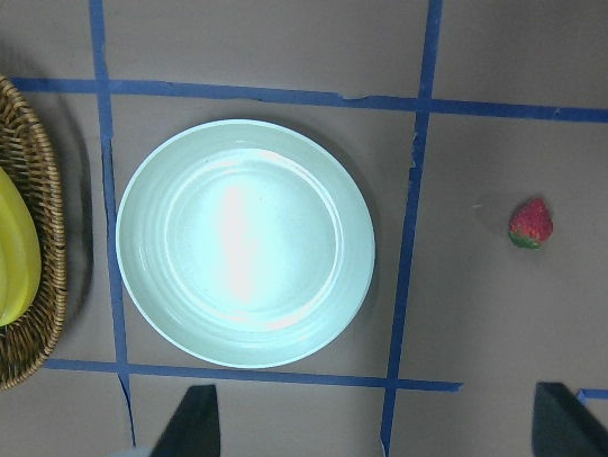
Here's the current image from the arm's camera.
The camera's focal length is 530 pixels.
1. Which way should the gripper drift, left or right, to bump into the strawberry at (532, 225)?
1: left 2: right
2
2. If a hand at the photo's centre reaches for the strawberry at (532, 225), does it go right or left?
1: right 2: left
1
